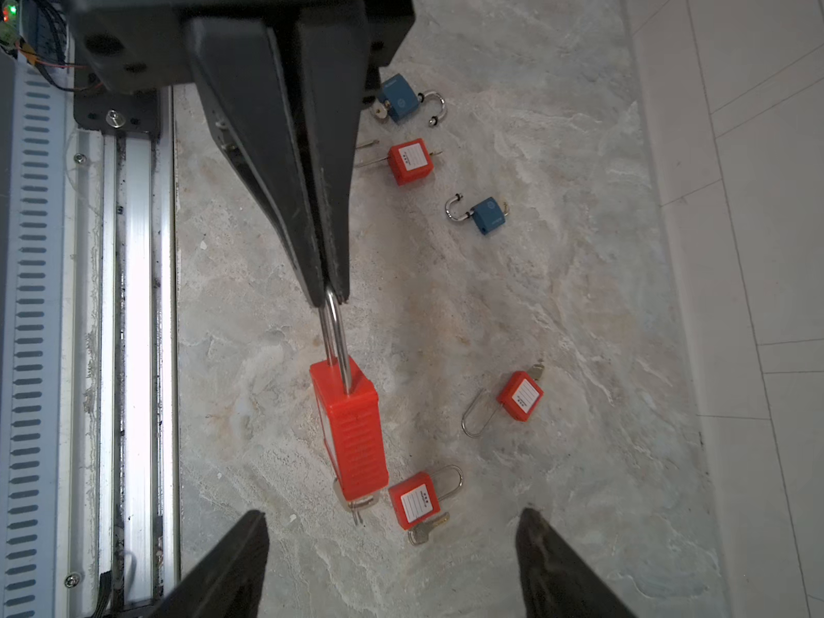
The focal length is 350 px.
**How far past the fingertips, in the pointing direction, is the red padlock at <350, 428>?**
0.043m

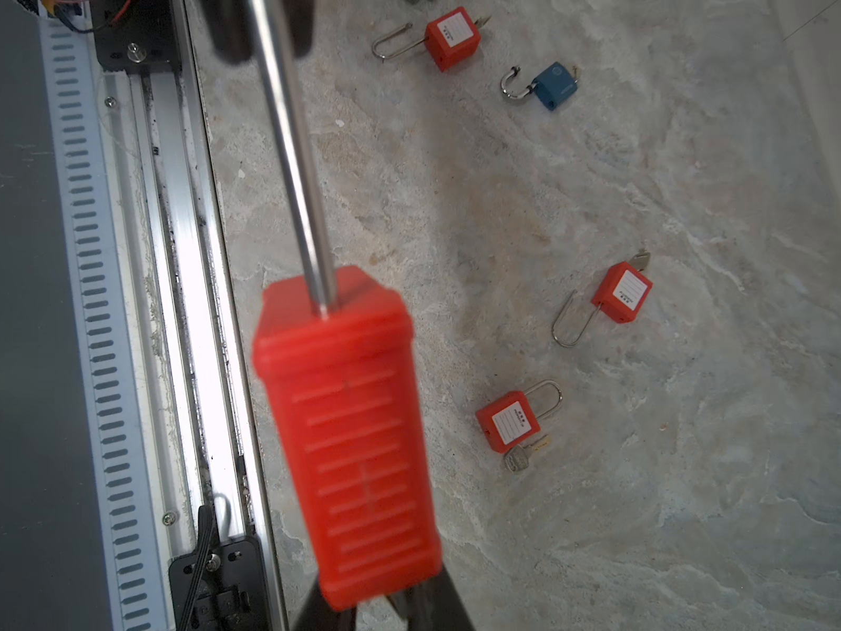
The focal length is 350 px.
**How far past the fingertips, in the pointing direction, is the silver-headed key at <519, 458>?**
0.198m

